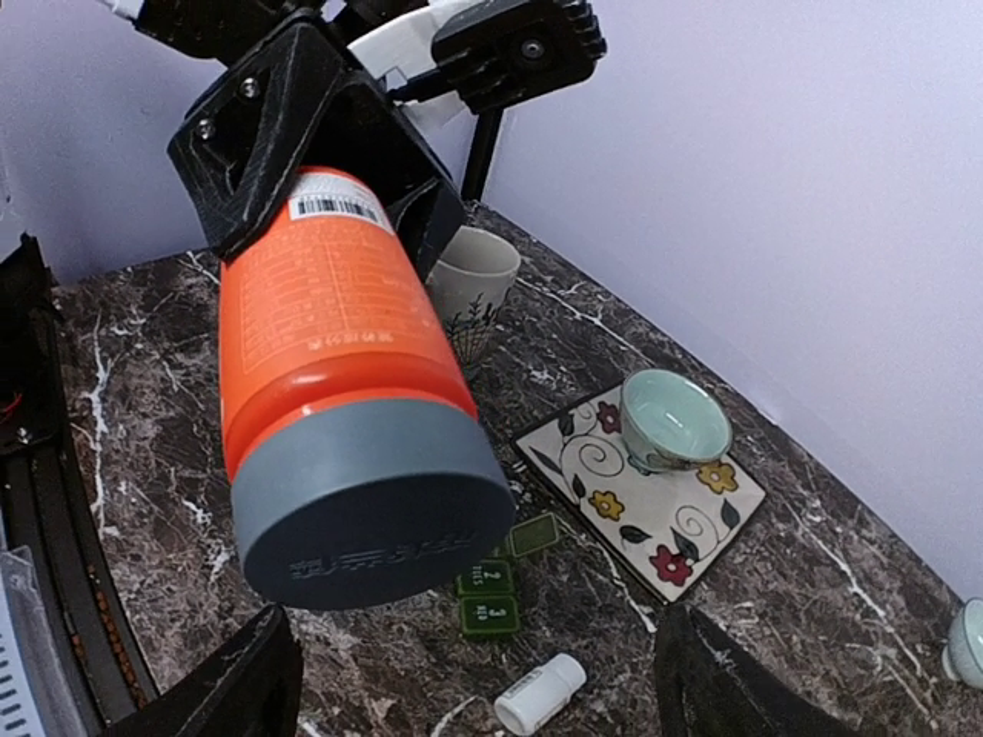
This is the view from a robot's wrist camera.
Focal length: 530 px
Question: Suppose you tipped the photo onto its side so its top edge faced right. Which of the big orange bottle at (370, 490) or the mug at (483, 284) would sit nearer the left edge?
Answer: the big orange bottle

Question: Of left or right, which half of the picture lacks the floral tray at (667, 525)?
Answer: left

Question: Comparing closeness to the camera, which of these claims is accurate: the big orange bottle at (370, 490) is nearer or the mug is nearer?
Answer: the big orange bottle is nearer

